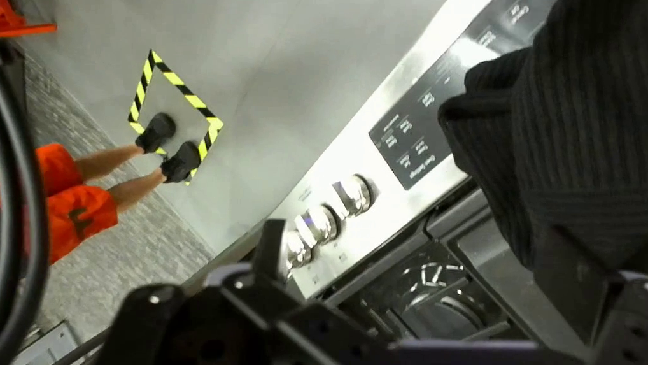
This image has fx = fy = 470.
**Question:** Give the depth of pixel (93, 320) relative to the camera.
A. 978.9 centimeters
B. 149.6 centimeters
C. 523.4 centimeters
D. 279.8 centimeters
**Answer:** D. 279.8 centimeters

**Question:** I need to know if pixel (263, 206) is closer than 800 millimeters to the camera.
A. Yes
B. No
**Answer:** B. No

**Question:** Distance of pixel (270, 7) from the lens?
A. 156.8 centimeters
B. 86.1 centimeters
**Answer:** A. 156.8 centimeters

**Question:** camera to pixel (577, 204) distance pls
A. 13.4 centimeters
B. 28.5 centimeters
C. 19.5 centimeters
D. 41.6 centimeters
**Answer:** B. 28.5 centimeters

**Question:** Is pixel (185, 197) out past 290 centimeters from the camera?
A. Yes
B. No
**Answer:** B. No

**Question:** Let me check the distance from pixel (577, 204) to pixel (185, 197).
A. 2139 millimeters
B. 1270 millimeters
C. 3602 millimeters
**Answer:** A. 2139 millimeters

